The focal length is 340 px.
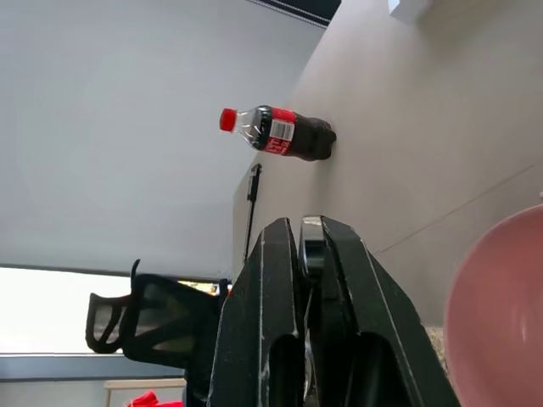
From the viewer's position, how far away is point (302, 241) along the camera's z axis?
0.074 m

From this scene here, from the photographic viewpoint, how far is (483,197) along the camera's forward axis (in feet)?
0.766

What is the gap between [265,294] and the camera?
6.2 centimetres

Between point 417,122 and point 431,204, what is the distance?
8.1cm

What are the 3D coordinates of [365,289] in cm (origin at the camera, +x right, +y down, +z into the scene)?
(1.9, 1.7, 6.4)

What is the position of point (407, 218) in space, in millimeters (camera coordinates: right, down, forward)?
(127, 14, 302)

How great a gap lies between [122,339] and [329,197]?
1.127 m

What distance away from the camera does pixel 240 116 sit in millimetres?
441

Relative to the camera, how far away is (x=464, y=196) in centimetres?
24.9

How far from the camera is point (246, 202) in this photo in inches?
32.41

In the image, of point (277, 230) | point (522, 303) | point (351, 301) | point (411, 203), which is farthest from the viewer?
point (411, 203)

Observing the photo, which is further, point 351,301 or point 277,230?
point 277,230

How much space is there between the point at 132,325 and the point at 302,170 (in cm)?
102.9

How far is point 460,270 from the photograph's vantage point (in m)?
0.190

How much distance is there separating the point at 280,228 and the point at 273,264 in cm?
1.6

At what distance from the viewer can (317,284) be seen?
67 mm

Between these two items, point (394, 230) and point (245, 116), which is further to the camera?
point (245, 116)

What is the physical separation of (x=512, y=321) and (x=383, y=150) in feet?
0.674

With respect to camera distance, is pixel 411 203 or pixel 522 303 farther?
pixel 411 203

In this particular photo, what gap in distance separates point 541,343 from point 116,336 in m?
1.322

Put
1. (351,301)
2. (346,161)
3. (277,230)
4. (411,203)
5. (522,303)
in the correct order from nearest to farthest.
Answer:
(351,301)
(277,230)
(522,303)
(411,203)
(346,161)

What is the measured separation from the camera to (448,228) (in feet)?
0.850

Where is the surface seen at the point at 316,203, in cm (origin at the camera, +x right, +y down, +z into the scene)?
(7.1, 0.0, 48.3)
